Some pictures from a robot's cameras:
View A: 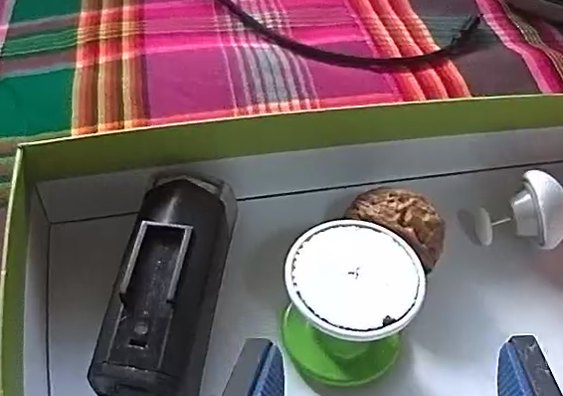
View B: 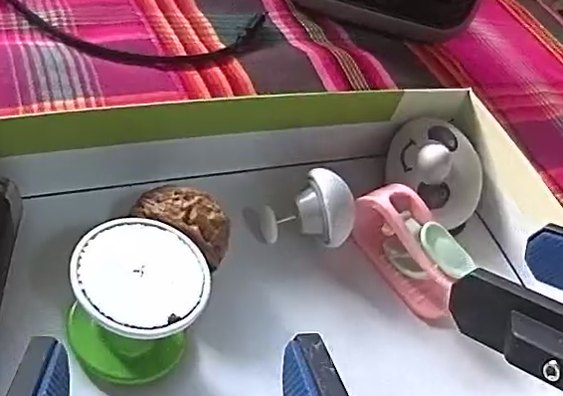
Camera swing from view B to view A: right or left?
Left
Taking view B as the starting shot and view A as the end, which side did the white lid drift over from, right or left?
Left
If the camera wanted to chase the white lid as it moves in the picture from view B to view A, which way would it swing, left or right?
Right
